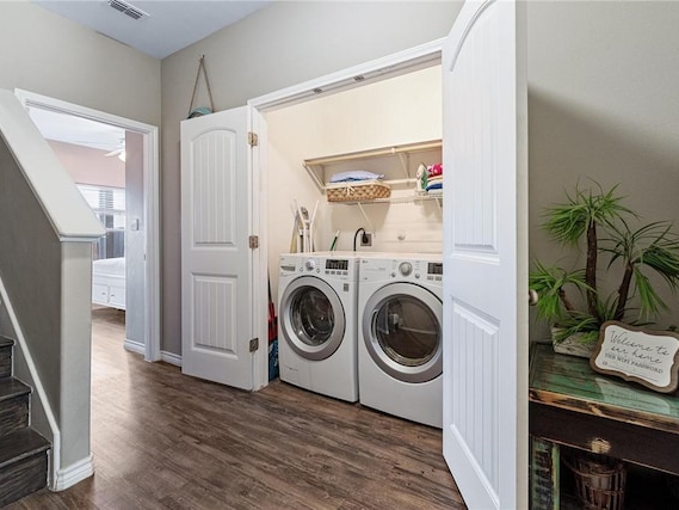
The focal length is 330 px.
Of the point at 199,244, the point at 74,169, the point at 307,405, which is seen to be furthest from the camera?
the point at 74,169

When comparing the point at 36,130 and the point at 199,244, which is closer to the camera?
the point at 36,130

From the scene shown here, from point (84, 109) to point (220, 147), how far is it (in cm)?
106

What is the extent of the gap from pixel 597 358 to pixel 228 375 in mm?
2216

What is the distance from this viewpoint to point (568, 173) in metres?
1.37

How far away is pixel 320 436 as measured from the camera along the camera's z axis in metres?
1.78

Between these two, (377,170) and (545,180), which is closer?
(545,180)

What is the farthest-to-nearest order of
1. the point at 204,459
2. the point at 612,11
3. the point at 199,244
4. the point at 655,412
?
1. the point at 199,244
2. the point at 204,459
3. the point at 612,11
4. the point at 655,412

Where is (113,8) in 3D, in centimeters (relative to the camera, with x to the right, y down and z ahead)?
(-155, -170, 236)

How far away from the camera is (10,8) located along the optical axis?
2.24 metres

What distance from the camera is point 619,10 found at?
125 cm

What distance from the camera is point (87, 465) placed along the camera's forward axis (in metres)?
1.52

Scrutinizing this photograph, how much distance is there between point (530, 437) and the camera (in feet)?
3.38

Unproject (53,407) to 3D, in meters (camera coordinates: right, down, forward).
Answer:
(-1.24, 0.67, 1.50)

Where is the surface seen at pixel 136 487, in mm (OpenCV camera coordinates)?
(-848, 979, 1433)

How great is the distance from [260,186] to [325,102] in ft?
4.62

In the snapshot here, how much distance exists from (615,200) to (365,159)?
6.79 ft

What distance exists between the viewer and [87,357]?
153 cm

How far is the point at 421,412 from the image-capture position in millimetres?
1816

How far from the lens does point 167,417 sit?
201cm

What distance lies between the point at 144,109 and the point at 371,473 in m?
3.21

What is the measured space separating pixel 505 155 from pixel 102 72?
122 inches
